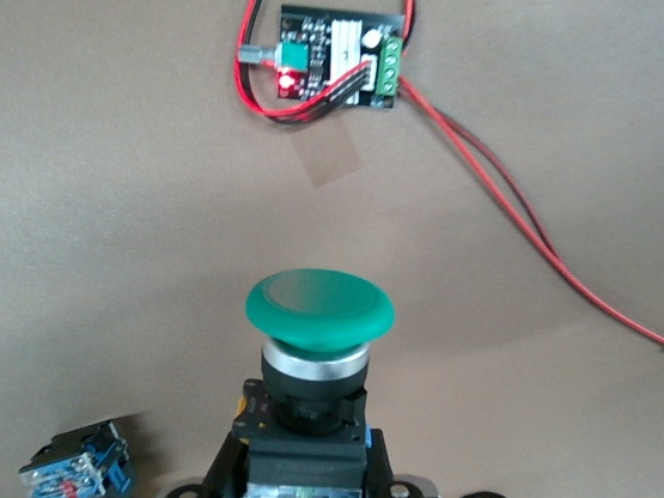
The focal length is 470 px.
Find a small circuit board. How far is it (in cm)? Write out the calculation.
Pixel: (324, 42)
Opposite edges: (279, 51), (400, 63)
Apparent size = sqrt((400 - 279)^2 + (63 - 51)^2) = 122 px
Physical size: about 4.7 cm
Depth = focal length * physical size / apparent size = 470 * 4.7 / 122 = 18.1 cm
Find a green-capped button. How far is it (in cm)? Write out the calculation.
Pixel: (314, 310)
Opposite edges: (247, 302), (394, 319)
Apparent size = sqrt((394 - 247)^2 + (319 - 302)^2) = 148 px
Physical size: about 4.3 cm
Depth = focal length * physical size / apparent size = 470 * 4.3 / 148 = 13.7 cm
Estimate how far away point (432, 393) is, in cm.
24.1
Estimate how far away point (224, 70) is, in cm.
19.2
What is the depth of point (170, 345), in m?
0.228
